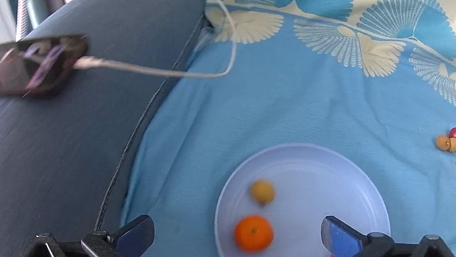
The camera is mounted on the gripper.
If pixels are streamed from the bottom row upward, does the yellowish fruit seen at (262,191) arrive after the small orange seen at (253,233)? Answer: yes
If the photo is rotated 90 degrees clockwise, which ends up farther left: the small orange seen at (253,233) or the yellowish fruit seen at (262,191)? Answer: the small orange
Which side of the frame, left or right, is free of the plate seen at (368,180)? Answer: left
